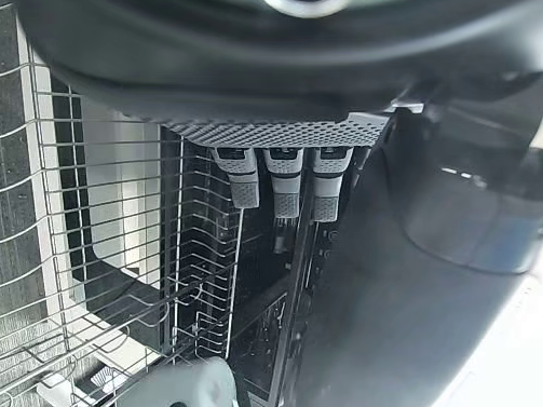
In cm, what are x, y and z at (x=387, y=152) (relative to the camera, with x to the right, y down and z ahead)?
(2.2, -1.0, 6.0)

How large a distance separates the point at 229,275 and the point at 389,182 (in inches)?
18.11

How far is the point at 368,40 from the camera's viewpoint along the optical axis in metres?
0.050

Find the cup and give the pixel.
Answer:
[164,384]

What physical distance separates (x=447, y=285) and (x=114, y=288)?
64.3 cm

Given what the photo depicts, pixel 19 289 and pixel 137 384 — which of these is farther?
pixel 19 289

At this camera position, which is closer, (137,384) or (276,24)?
(276,24)

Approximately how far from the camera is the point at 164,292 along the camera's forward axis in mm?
553

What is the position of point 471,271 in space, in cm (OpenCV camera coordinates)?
(3.6, 1.2, 5.6)

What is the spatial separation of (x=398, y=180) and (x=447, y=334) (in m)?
0.034

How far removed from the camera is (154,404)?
1.174 ft

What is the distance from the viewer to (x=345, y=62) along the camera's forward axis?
0.053 metres

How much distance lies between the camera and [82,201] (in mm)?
594

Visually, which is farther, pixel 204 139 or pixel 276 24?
pixel 204 139

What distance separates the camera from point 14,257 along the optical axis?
73.1 centimetres

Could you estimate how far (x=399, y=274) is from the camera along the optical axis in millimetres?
62

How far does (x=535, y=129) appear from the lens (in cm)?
4.7

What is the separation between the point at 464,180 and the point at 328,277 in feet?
0.127
